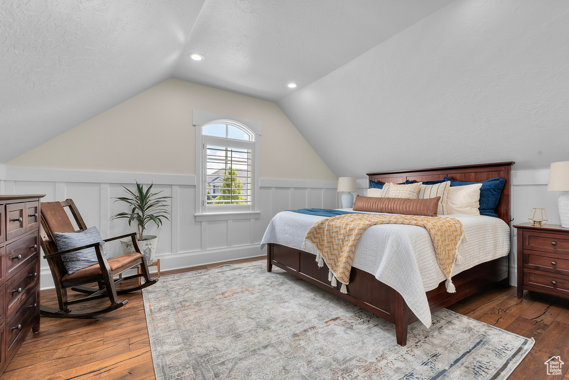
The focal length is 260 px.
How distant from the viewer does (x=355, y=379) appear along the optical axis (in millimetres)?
1400

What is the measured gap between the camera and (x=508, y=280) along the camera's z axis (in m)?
2.79

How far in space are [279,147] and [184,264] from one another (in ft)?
7.44

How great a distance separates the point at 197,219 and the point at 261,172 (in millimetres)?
1194

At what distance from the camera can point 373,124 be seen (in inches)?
138

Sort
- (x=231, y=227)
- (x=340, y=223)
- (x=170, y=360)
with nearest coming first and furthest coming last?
(x=170, y=360)
(x=340, y=223)
(x=231, y=227)

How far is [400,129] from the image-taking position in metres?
3.33

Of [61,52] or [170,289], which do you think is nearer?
[61,52]

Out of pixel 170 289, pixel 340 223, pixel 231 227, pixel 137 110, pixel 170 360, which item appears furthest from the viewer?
pixel 231 227

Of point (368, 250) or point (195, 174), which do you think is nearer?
point (368, 250)

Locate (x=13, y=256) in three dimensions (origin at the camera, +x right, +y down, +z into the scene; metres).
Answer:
(-1.56, 0.38, 1.50)

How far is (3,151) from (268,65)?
2.66m

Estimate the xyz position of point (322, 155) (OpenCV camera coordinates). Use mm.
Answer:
(680, -625, 4742)

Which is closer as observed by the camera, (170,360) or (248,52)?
(170,360)

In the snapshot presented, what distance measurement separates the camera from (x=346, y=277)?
2.08 meters

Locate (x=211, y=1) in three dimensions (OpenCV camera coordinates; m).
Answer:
(-0.56, -1.45, 2.01)

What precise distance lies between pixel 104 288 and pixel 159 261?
0.58 metres

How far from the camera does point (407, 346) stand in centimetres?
169

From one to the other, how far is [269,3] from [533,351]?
9.85 ft

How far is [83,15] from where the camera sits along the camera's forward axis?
4.91 feet

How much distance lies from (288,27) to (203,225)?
2587mm

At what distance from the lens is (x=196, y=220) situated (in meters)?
3.55
